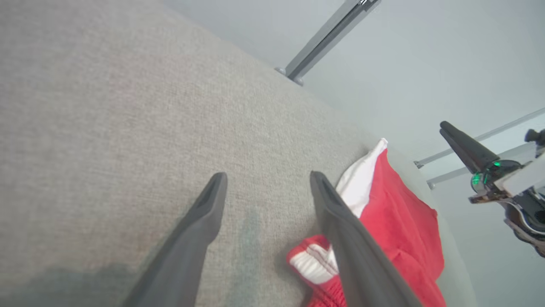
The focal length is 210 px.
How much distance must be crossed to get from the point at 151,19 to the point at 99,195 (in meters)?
0.169

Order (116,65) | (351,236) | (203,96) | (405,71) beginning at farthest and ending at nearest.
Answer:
1. (405,71)
2. (203,96)
3. (116,65)
4. (351,236)

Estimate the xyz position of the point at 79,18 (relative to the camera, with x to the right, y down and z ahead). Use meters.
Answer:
(-0.135, -0.102, 0.137)

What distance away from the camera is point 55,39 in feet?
0.393

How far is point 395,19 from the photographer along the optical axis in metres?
0.507

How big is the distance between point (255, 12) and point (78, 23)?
0.419m

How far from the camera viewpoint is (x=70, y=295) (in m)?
0.078

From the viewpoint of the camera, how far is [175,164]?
130 mm

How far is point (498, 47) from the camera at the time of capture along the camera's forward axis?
58.2 centimetres

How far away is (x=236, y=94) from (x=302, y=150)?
8.8 centimetres

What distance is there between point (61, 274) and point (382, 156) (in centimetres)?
36.8

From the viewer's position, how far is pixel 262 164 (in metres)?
0.175

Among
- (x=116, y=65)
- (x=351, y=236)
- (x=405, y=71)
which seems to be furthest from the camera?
(x=405, y=71)

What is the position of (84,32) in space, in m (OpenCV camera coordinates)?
(-0.128, -0.089, 0.135)

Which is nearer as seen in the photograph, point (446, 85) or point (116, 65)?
point (116, 65)

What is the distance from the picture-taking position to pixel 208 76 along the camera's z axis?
0.625 feet

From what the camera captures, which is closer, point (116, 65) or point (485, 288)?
point (116, 65)

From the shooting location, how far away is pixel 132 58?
0.486 feet

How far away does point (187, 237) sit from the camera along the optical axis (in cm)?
6.8

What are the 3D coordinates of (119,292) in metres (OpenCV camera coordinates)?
(-0.067, 0.056, 0.088)

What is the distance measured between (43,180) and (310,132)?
0.228 metres

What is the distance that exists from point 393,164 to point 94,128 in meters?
0.449

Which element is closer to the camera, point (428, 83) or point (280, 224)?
point (280, 224)
